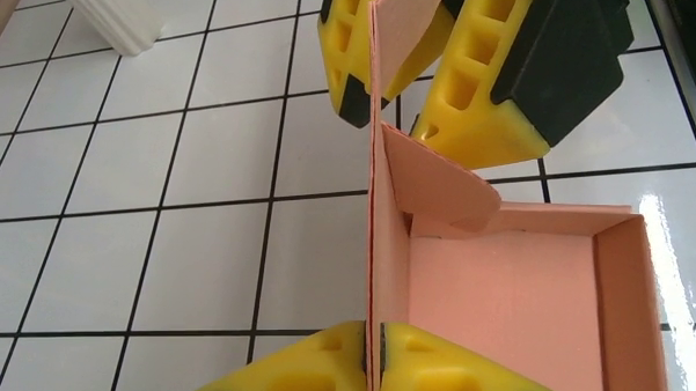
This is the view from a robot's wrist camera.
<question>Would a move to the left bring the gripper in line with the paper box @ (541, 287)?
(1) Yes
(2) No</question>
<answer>2</answer>
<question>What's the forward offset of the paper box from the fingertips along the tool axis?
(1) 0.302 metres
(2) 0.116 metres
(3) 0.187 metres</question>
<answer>2</answer>
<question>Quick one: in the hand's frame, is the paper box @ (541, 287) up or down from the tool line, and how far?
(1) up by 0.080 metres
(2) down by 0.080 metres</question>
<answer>2</answer>
